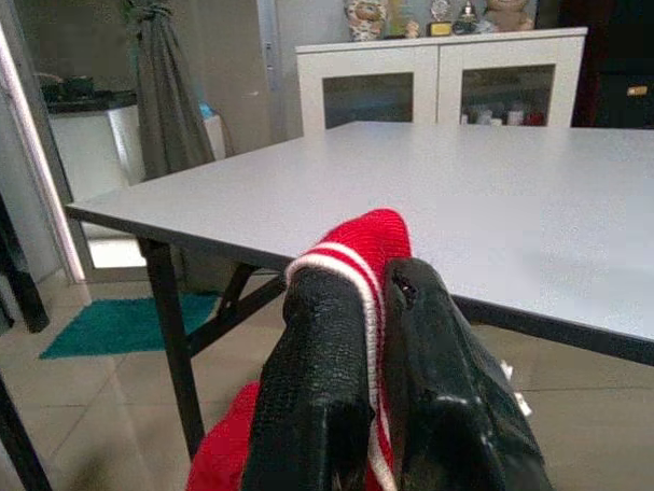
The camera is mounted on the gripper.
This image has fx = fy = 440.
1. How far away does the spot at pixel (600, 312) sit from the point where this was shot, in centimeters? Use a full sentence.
The spot at pixel (600, 312) is at a depth of 24.8 centimeters.
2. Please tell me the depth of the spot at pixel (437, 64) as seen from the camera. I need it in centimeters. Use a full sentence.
Relative to the camera, the spot at pixel (437, 64) sits at a depth of 117.4 centimeters.
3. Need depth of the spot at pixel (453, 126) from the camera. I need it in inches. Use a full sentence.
The distance from the camera to the spot at pixel (453, 126) is 36.3 inches.
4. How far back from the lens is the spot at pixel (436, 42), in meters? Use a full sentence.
The spot at pixel (436, 42) has a depth from the camera of 1.152 meters.
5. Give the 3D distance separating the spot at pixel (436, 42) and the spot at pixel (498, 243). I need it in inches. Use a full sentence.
As the crow flies, the spot at pixel (436, 42) to the spot at pixel (498, 243) is 38.5 inches.
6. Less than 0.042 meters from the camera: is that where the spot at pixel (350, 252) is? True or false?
False.
